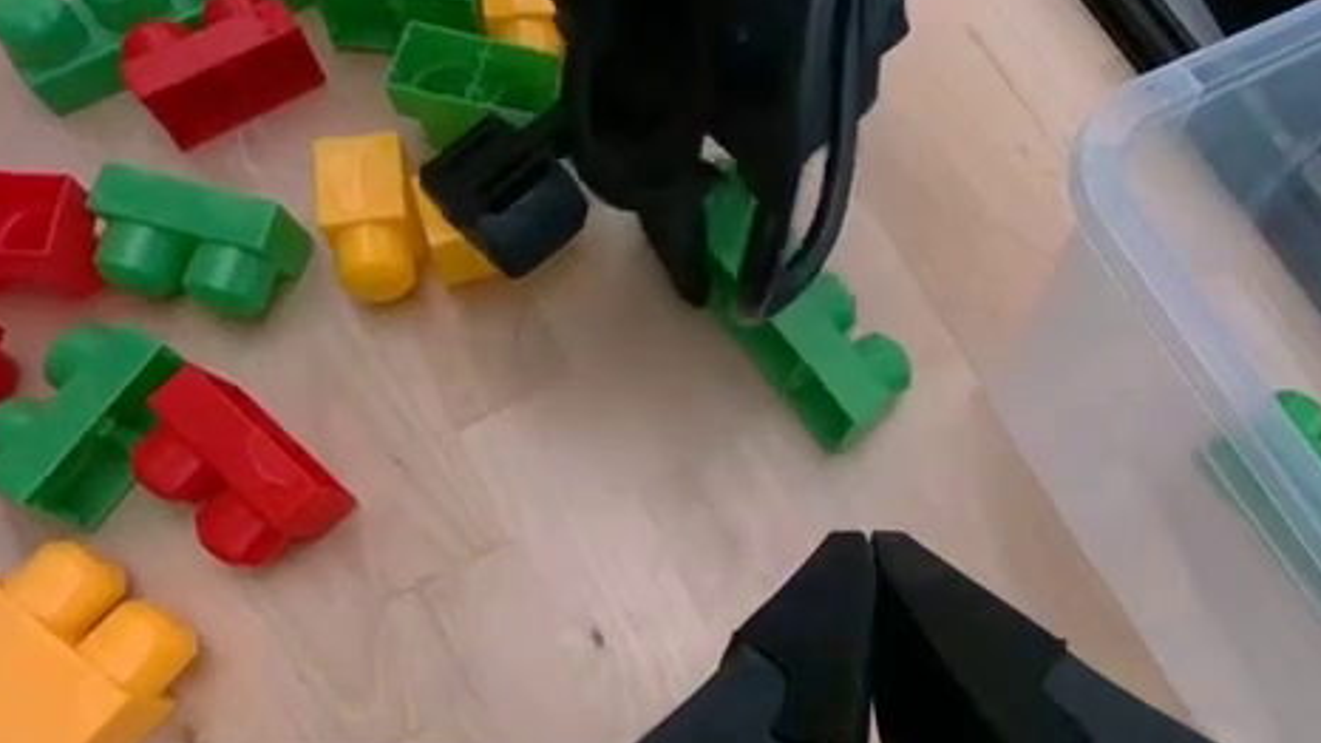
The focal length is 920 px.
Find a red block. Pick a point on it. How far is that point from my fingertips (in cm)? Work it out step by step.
Where the fingertips would meet: at (875, 559), depth: about 10.9 cm
Red block: at (211, 75), depth: about 34.3 cm
Ahead = object depth - fingertip depth = 34.3 - 10.9 = 23.4 cm
Right of the fingertips: about -22.8 cm
Down from the fingertips: about -14.3 cm
Distance = sqrt(ahead^2 + right^2 + down^2) = sqrt(23.4^2 + (-22.8)^2 + (-14.3)^2) = 35.7 cm
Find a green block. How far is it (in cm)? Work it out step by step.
Pixel: (199, 239)
Edges: (183, 291), (210, 184)
Apparent span = sqrt((210 - 183)^2 + (291 - 184)^2) = 110 px
Actual span: about 3.9 cm
Distance = focal length * actual span / apparent span = 920 * 3.9 / 110 = 32.6 cm
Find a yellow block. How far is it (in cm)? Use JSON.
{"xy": [29, 670], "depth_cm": 26.4}
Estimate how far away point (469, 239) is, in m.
0.299
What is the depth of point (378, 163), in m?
0.334
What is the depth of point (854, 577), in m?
0.088
